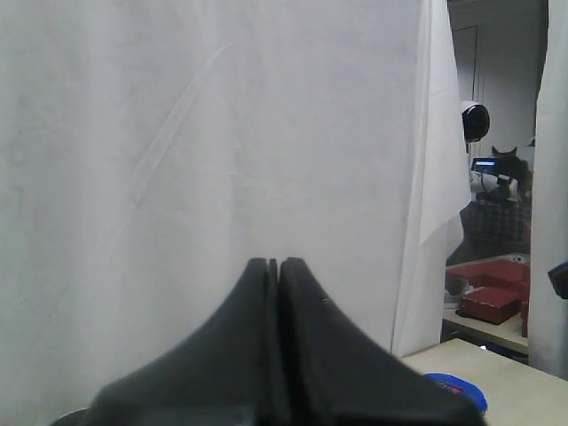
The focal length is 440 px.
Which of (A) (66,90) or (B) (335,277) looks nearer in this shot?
(A) (66,90)

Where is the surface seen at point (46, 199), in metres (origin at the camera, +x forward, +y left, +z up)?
(0.598, 0.320, -0.008)

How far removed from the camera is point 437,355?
104.0 centimetres

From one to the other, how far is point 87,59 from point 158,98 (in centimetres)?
10.6

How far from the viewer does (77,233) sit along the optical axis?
62.4 centimetres

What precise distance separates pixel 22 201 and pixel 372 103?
0.64 meters

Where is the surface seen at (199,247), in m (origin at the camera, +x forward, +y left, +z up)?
(0.731, 0.139, -0.090)

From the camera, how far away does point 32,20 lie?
56.7 cm

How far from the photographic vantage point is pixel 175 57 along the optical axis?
0.67 m

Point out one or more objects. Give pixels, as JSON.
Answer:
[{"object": "blue lid", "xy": [457, 388]}]

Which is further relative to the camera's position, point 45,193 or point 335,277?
point 335,277

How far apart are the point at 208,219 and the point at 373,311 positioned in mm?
461

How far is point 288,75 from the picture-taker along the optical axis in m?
0.78

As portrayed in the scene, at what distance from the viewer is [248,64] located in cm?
73.3

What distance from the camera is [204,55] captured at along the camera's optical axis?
689 millimetres

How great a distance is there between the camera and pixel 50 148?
59.4 centimetres

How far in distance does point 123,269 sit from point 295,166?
345 mm
